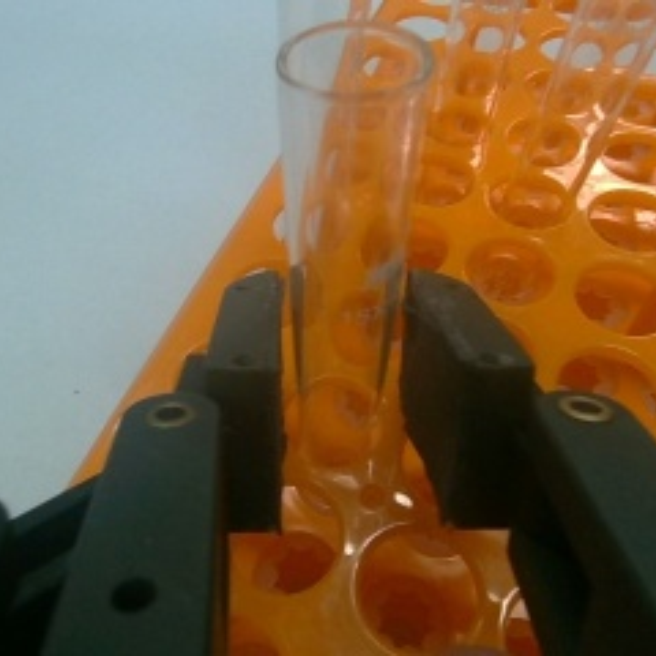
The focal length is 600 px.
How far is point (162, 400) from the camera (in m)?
0.074
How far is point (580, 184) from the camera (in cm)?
13.6
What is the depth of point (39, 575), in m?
0.061
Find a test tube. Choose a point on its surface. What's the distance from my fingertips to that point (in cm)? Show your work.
Where the fingertips would meet: pixel (346, 362), depth ≈ 11.2 cm
Test tube: pixel (583, 105), depth ≈ 15.3 cm
Forward = object depth - fingertip depth = 15.3 - 11.2 = 4.1 cm
Right of the fingertips ≈ 6.5 cm
Down from the fingertips ≈ -6.4 cm
Straight-line distance = sqrt(forward^2 + right^2 + down^2) = sqrt(4.1^2 + 6.5^2 + (-6.4)^2) = 10.0 cm
